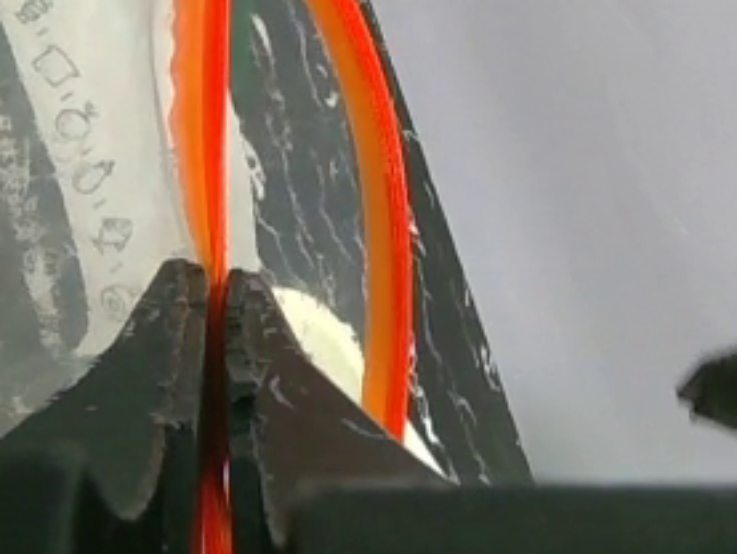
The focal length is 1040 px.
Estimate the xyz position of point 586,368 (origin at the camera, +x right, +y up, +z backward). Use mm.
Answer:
(167, -69, -852)

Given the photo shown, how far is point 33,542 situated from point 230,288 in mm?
102

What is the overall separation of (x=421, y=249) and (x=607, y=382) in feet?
0.646

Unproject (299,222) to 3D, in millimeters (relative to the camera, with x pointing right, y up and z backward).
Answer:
(-42, 33, -620)

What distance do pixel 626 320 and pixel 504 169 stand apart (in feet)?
0.479

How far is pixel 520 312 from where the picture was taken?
33.66 inches

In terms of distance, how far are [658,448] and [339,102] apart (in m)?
0.387

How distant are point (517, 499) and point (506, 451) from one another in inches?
31.98

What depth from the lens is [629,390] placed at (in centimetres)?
84.6

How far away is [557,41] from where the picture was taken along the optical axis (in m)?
0.754

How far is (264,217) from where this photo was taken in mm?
592

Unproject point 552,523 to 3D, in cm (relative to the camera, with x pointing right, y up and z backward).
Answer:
(0.6, -0.9, -4.0)

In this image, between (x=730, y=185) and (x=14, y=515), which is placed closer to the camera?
(x=14, y=515)

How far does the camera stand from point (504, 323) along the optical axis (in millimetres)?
863

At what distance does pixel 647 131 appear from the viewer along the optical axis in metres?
0.755

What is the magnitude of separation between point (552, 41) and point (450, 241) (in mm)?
166

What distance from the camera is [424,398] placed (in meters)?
0.734

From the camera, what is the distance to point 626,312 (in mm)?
819

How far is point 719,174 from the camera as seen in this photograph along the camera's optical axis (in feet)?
2.459

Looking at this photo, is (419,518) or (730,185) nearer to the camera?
(419,518)
